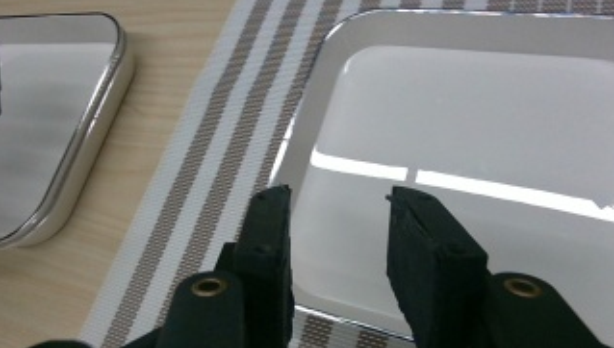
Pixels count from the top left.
**Please give distance of the spot at pixel (25, 260) from the spot at pixel (564, 268).
a) 25.9 centimetres
b) 120.9 centimetres
c) 12.0 centimetres
d) 56.0 centimetres**
a) 25.9 centimetres

**The spot at pixel (208, 125) is how far from the camera?
a) 14.8 centimetres
b) 23.2 centimetres**
b) 23.2 centimetres

**What's the length of the vector from the spot at pixel (418, 164) to the spot at pixel (208, 125)?
a) 5.5 centimetres
b) 3.8 centimetres
c) 11.5 centimetres
d) 8.0 centimetres**
c) 11.5 centimetres

**Which is further into the scene, the spot at pixel (380, 312) or the spot at pixel (501, 56)?
a) the spot at pixel (380, 312)
b) the spot at pixel (501, 56)**
b) the spot at pixel (501, 56)

**For the log: distance between the spot at pixel (179, 139) and the spot at pixel (380, 312)?
a) 6.7 centimetres
b) 14.2 centimetres
c) 3.2 centimetres**
b) 14.2 centimetres

**does the spot at pixel (179, 139) sit further than 52 centimetres away from the lens
a) Yes
b) No**
b) No

**Quick one: depth of the spot at pixel (564, 268)?
a) 22.4 centimetres
b) 15.7 centimetres
c) 31.9 centimetres
d) 45.4 centimetres**
b) 15.7 centimetres

**How far away from the viewer does the spot at pixel (418, 164) sit?
a) 19.1 centimetres
b) 28.2 centimetres**
a) 19.1 centimetres

